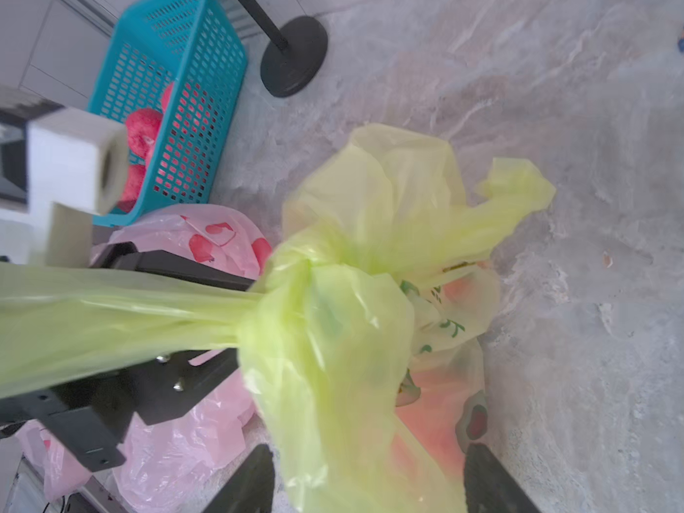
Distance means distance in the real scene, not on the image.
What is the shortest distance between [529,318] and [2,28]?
90.2 centimetres

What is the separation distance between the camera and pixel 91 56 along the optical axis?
28.03 inches

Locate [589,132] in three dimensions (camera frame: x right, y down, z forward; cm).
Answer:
(21.7, -10.1, 27.4)

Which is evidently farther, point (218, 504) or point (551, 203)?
point (551, 203)

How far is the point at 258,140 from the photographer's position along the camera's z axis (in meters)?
0.523

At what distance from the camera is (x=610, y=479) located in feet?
0.703

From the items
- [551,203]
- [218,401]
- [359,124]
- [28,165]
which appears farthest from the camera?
[359,124]

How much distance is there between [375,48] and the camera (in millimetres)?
439

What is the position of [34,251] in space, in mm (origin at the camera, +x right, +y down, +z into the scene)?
(-131, -2, 154)

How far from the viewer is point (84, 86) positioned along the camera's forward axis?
2.329ft

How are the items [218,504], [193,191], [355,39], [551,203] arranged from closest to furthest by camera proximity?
[218,504]
[551,203]
[355,39]
[193,191]

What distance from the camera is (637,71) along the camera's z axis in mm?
266

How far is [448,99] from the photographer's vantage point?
0.360 m

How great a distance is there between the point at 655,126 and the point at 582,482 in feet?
0.867

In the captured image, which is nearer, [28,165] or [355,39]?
[28,165]

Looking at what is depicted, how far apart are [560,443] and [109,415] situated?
0.977 feet

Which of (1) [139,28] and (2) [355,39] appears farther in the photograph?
(1) [139,28]

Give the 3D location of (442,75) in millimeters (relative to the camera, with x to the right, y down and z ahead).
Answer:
(115, -190, 372)

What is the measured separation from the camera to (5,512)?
66.5 cm

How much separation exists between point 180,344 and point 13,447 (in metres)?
0.853

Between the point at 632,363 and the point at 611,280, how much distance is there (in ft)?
0.193

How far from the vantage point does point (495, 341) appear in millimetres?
276

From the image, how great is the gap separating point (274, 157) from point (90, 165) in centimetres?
36.3
